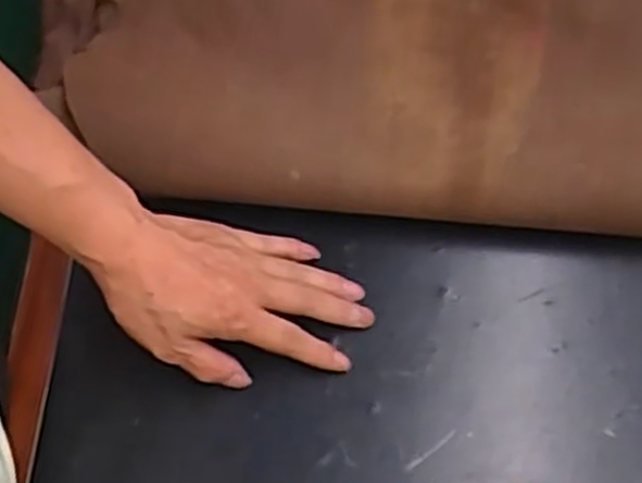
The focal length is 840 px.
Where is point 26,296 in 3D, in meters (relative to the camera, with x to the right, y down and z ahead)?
(-0.203, 0.038, 0.592)

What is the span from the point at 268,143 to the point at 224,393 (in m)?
0.168

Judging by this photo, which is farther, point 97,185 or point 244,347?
point 244,347

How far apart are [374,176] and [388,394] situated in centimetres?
14.6

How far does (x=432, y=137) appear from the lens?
0.574m

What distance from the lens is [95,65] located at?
0.614 metres

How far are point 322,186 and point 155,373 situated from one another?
16.8 centimetres

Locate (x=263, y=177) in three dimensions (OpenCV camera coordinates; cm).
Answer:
(-3.9, -4.3, 57.9)

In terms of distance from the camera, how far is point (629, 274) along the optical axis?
0.576 meters

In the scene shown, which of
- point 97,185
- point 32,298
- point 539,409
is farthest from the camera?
point 32,298

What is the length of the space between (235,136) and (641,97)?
0.925 ft

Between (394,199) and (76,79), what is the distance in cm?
24.2

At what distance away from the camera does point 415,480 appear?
20.67 inches

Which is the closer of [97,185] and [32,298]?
[97,185]

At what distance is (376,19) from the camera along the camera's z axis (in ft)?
1.918

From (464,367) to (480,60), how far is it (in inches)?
8.64

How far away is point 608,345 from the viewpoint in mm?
554

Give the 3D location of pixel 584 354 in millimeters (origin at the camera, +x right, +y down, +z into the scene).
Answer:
(179, 76, 554)

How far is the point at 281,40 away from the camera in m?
0.580

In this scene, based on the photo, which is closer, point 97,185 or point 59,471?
point 97,185

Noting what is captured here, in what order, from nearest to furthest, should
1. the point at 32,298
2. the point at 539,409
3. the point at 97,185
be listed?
the point at 97,185
the point at 539,409
the point at 32,298

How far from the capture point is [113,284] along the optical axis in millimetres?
485

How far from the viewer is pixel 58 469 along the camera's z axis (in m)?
0.557
